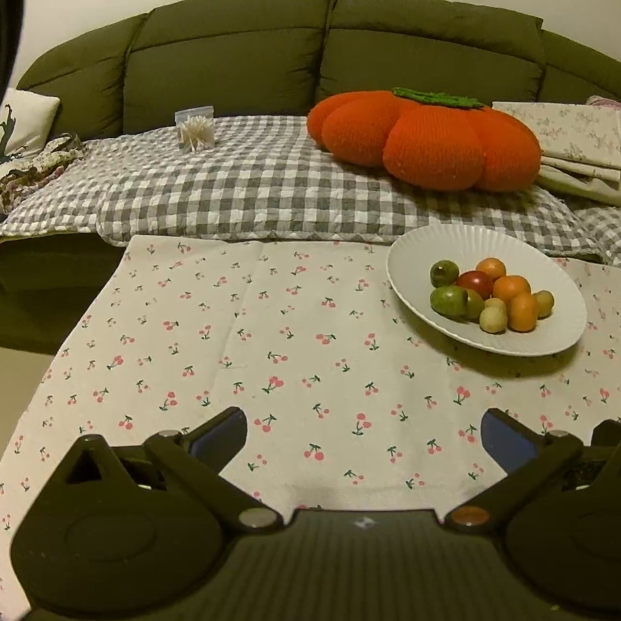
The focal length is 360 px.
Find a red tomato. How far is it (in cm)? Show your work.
Pixel: (477, 281)
Edge pixels: (461, 274), (492, 290)
Span in the image = sqrt((492 - 461)^2 + (290 - 274)^2) = 35 px
Physical span: about 3.5 cm
Depth = focal length * physical span / span in the image = 360 * 3.5 / 35 = 36.0 cm
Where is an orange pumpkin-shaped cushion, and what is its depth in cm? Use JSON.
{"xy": [431, 141], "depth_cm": 38.7}
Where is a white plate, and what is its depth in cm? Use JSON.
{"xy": [412, 254], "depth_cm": 37.6}
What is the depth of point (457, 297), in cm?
30.5
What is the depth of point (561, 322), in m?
0.32
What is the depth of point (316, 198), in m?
0.42
